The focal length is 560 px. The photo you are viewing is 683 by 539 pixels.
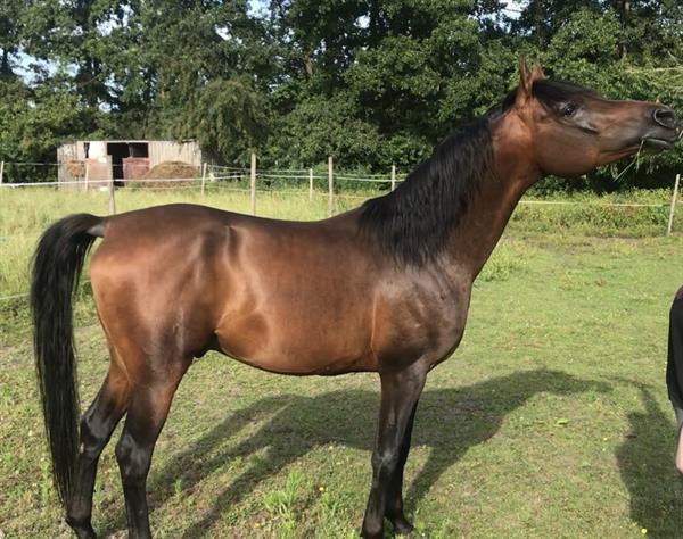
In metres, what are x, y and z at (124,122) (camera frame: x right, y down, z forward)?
(-13.39, -9.11, 34.75)

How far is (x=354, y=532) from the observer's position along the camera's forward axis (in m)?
2.75

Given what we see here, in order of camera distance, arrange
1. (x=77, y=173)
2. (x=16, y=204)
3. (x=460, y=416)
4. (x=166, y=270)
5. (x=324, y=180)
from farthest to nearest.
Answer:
(x=77, y=173) → (x=324, y=180) → (x=16, y=204) → (x=460, y=416) → (x=166, y=270)

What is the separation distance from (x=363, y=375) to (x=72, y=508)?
2870 mm

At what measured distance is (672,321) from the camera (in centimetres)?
207

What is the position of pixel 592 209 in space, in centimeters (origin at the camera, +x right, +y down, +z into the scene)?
(731, -174, 1638)

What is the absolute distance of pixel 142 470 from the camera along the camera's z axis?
2.50 metres

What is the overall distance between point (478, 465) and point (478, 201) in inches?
73.3

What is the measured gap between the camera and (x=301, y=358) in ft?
8.54

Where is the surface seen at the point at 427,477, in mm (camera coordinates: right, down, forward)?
(536, 1295, 3508)

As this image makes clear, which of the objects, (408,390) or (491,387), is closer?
(408,390)

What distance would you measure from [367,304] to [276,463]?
1.56 m

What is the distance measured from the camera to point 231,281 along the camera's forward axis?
252cm

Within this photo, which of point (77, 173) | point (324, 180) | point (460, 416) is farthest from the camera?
point (77, 173)

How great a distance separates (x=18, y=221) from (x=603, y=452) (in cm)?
877

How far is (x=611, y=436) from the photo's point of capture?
13.2 ft

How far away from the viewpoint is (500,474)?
3.51 metres

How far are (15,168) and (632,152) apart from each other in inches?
1213

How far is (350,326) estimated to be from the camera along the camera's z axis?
261 centimetres

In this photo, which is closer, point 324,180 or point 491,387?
point 491,387

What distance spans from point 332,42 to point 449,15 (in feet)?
19.6

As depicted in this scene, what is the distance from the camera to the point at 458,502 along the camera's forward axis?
3.22m

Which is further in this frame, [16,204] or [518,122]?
[16,204]
